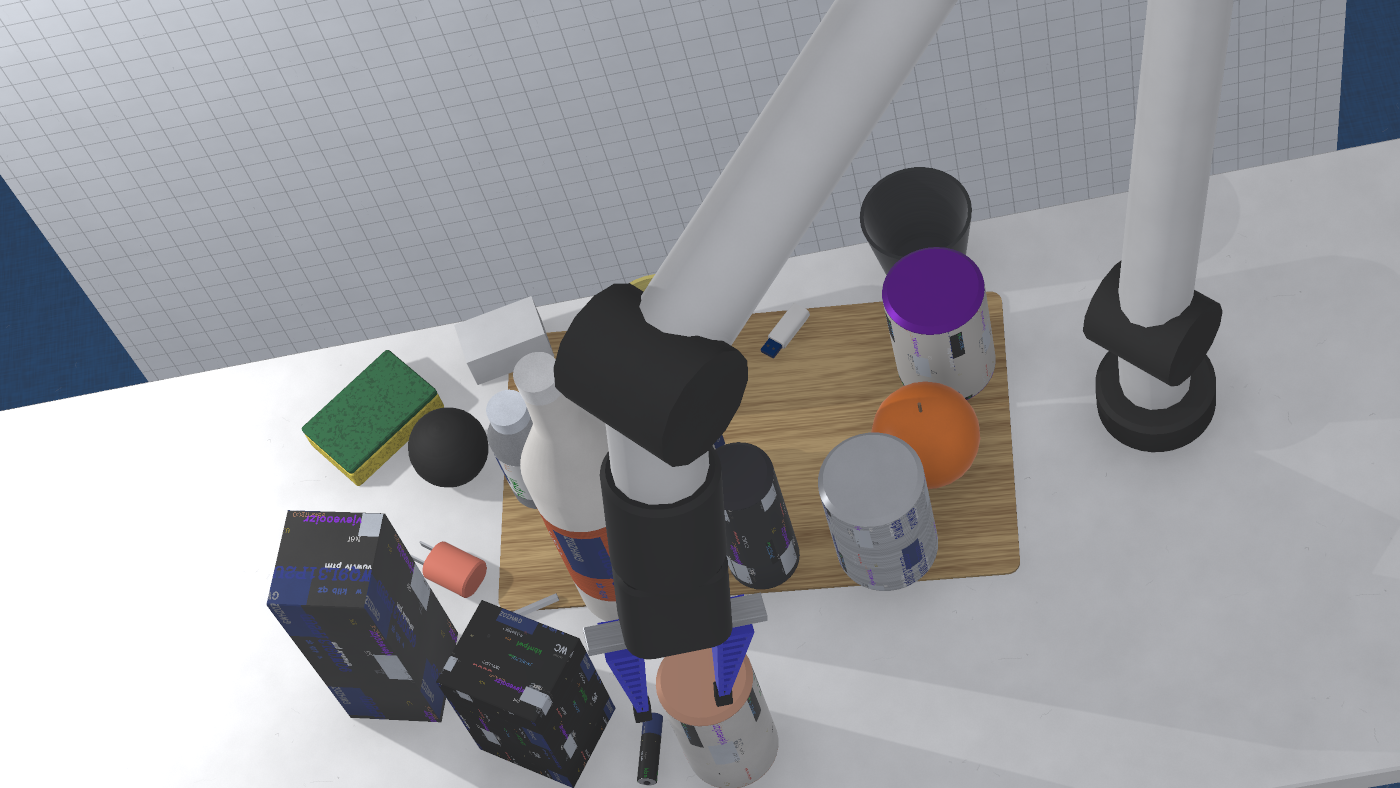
How far is the box @ (362, 614) from me, looking through this camera in feet? Digits only. -> 5.6
Depth reading at pixel (209, 675) in feet? Digits only. -> 6.2
Give an estimate of the distance between the charger @ (453, 568) and the can @ (878, 511). (Unit: feet) Digits only. -> 1.1
camera to the ball @ (448, 447) distance pls
(Unit: feet) Digits only. -> 6.2
If you measured straight from the box @ (362, 614) to pixel (593, 702) with a ruler, what would you get in feet? Digits only. -> 0.6
Give me the depth of the charger @ (453, 568). (Unit: feet) Digits only. -> 6.2
Which one is closer up, pixel (743, 483) or pixel (1132, 5)? -> pixel (743, 483)
distance from camera to the can @ (878, 511) in feet? Digits only. -> 5.7
